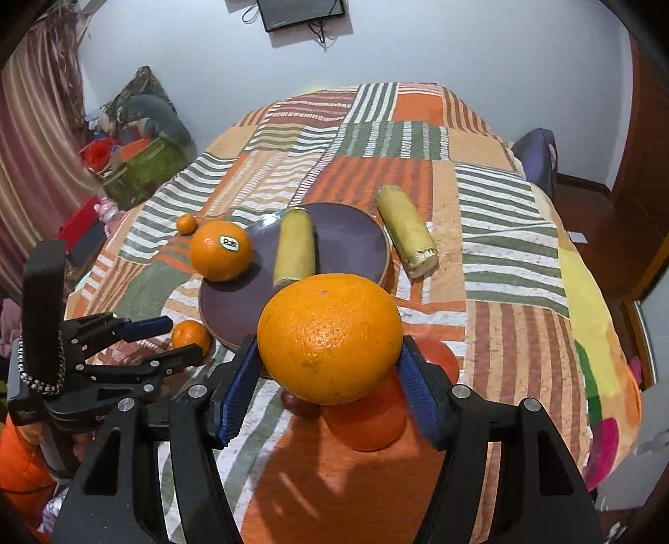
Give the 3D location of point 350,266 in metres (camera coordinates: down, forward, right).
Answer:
(-0.010, 0.238, 0.021)

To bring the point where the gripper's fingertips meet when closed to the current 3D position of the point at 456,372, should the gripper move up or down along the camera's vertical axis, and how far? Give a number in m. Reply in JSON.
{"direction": "down", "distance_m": 0.023}

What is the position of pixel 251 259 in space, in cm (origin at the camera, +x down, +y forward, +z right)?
(-1.9, 25.9, -7.7)

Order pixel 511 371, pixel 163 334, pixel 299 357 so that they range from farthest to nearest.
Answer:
pixel 163 334 > pixel 511 371 > pixel 299 357

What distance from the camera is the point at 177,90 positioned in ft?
3.593

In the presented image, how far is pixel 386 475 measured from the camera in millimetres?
119

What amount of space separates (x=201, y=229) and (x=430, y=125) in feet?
1.454

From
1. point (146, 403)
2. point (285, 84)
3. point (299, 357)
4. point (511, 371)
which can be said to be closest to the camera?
point (299, 357)

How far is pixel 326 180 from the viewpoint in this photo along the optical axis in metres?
0.366

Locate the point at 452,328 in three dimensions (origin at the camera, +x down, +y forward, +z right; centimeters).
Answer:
(4.0, 18.5, 9.9)

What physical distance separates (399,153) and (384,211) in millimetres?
208

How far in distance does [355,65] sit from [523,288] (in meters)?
1.325

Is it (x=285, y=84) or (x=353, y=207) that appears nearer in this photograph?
(x=353, y=207)

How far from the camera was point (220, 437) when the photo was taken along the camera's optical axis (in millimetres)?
61

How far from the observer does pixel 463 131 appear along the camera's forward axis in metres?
0.405

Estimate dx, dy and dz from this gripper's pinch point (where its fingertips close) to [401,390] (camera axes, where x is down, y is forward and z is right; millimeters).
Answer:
(29, 7, 42)

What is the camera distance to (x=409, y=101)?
1.613 ft

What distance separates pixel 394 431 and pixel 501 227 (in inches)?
9.79

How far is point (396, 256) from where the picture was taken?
0.813 feet

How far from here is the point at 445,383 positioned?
0.254ft

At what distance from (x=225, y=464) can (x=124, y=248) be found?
1.391ft

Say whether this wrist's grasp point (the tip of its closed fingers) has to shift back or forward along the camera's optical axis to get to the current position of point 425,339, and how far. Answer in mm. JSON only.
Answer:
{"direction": "forward", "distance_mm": 29}

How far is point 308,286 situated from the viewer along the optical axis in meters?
0.107

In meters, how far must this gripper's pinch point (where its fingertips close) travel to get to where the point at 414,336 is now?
0.091

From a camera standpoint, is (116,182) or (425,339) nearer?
(425,339)

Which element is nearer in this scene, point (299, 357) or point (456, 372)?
point (299, 357)

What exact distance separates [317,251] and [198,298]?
133 millimetres
